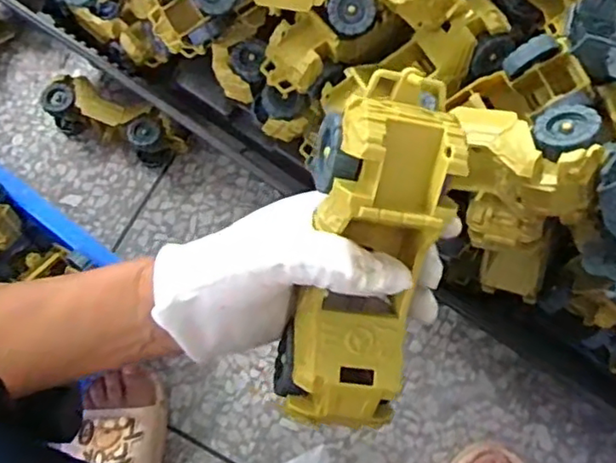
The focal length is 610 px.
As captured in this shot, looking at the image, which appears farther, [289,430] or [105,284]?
[289,430]

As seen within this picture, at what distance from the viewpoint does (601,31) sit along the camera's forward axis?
44.0 centimetres

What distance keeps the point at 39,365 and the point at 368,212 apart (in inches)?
6.85

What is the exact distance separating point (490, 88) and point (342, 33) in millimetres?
126

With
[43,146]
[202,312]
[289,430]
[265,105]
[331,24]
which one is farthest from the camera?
[43,146]

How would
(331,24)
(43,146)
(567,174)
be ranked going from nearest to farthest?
(567,174) → (331,24) → (43,146)

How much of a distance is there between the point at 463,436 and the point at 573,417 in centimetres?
12.3

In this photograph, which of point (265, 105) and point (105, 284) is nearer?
point (105, 284)

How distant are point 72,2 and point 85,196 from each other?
25.1 centimetres

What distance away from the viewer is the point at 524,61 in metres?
0.433

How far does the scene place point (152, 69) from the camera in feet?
2.156

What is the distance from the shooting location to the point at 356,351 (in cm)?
28.9

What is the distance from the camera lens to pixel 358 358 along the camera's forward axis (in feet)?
0.948

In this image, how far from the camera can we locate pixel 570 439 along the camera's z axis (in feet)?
2.163

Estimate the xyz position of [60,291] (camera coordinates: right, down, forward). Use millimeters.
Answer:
(-121, 29, 299)

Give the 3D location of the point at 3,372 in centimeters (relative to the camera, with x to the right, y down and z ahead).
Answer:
(-14.5, 6.7, 29.1)

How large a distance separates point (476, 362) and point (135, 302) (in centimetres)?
48.4

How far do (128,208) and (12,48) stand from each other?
27.1 cm

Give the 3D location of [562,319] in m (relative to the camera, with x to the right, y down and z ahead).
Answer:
(0.233, 0.080, 0.558)

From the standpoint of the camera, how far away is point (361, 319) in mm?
292

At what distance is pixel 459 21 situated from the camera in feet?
1.560

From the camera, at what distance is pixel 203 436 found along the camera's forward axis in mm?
664

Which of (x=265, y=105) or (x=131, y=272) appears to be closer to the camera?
(x=131, y=272)
